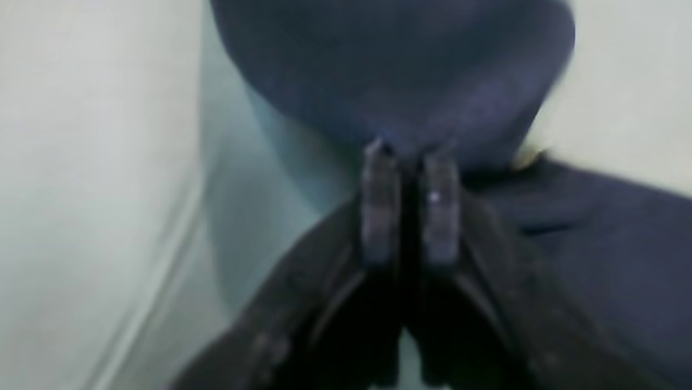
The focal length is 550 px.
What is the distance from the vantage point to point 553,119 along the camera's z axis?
0.607 ft

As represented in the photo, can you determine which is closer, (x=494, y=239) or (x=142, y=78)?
(x=494, y=239)

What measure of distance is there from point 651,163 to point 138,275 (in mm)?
174

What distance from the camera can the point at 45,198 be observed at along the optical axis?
163mm

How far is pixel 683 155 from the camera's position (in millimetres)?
186

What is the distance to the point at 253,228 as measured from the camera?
16.8 centimetres

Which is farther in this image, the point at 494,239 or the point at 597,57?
the point at 597,57

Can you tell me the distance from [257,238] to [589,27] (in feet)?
0.449

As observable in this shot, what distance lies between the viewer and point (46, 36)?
0.552 feet

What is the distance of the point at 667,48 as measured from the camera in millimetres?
192

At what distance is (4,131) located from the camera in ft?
0.539

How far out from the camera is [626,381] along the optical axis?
0.058m

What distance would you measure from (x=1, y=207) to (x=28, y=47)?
0.045 meters

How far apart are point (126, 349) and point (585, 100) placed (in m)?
0.168

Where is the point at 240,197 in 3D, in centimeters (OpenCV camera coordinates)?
(-3.1, 0.1, 16.9)

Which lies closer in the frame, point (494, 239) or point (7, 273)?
point (494, 239)

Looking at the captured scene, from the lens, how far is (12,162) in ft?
0.536

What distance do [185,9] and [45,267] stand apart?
84 mm

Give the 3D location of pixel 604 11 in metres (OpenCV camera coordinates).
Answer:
(0.094, -0.067, 0.191)

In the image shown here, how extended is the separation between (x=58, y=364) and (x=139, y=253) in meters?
0.037

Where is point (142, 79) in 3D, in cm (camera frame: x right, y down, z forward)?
(-5.8, -3.3, 17.0)
